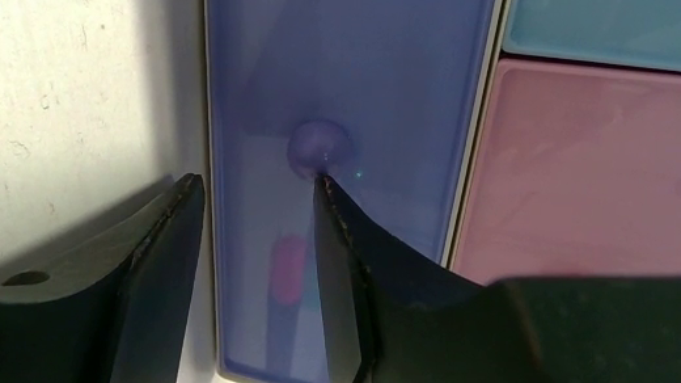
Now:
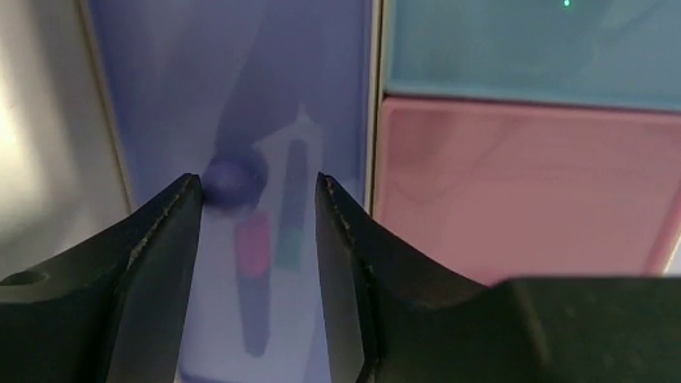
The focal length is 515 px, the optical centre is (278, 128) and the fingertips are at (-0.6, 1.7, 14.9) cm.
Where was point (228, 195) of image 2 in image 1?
[317, 154]
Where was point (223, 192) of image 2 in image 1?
[312, 151]
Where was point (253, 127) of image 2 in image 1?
[345, 91]
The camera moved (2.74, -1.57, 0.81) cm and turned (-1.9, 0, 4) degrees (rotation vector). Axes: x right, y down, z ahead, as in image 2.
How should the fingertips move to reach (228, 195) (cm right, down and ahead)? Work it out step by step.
Match in image 1: (317, 154)
Lens distortion: small
With the camera's turn undone = (317, 154) rotated by (1.9, 0, -4) degrees = (318, 134)
Shift in x = 318 - 228 = 90 px
Pixels from centre = 318 - 278 = 40 px
Depth = (focal length * move right - pixels from centre * move ahead) / shift = (515 * 2.74 - 40 * 0.81) / 90 = (1411.1 - 32.4) / 90 = 1378.7 / 90 = 15.3 cm
Right of the camera = (x - centre x) * depth / focal length = (228 - 278) * 15.3 / 515 = -1.5 cm
Down from the camera = (y - centre y) * depth / focal length = (195 - 128) * 15.3 / 515 = 2.0 cm
Offset = (right, down, depth) - fingertips = (-1.5, 2.0, 15.3) - (-0.6, 1.7, 14.9) = (-0.9, 0.3, 0.4) cm
Would the fingertips close on that exact spot? yes
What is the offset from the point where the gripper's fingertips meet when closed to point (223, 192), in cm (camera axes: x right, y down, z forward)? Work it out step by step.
Match in image 1: (312, 151)
Lens distortion: small
With the camera's turn undone = (312, 151) rotated by (1.9, 0, -4) degrees = (313, 131)
Shift in x = 313 - 223 = 90 px
Pixels from centre = 313 - 278 = 35 px
Depth = (focal length * move right - pixels from centre * move ahead) / shift = (515 * 2.74 - 35 * 0.81) / 90 = (1411.1 - 28.35) / 90 = 1382.75 / 90 = 15.4 cm
Right of the camera = (x - centre x) * depth / focal length = (223 - 278) * 15.4 / 515 = -1.6 cm
Down from the camera = (y - centre y) * depth / focal length = (192 - 128) * 15.4 / 515 = 1.9 cm
Offset = (right, down, depth) - fingertips = (-1.6, 1.9, 15.4) - (-0.6, 1.7, 14.9) = (-1.0, 0.2, 0.5) cm
Would the fingertips close on that exact spot? yes
